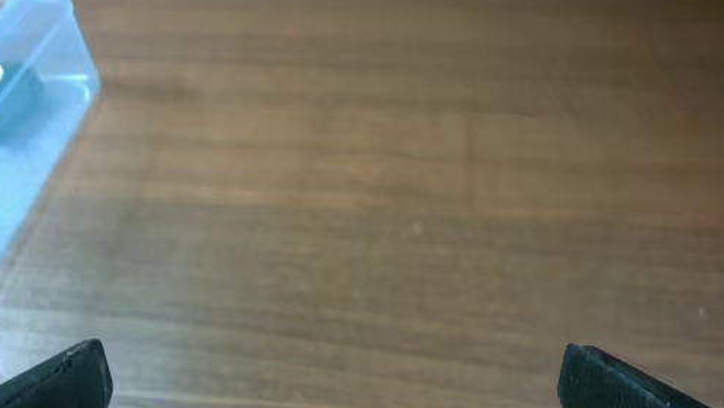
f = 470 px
Tell me: the surface at x=507, y=381 or the surface at x=276, y=12, which is nearer the camera?
(A) the surface at x=276, y=12
(B) the surface at x=507, y=381
(B)
Depth comparison between the surface at x=483, y=190 and the surface at x=687, y=31: which is farther?
(A) the surface at x=483, y=190
(B) the surface at x=687, y=31
(B)
How far is the surface at x=604, y=108 from where the picture was taken?
(A) 36.1 cm
(B) 24.6 cm
(A)
What's the 3D distance the surface at x=483, y=190 to the surface at x=50, y=298?
(A) 26.0 cm
(B) 14.9 cm
(A)
i need the depth for the surface at x=50, y=298
(A) 13.3 cm
(B) 7.1 cm
(C) 24.9 cm
(C)
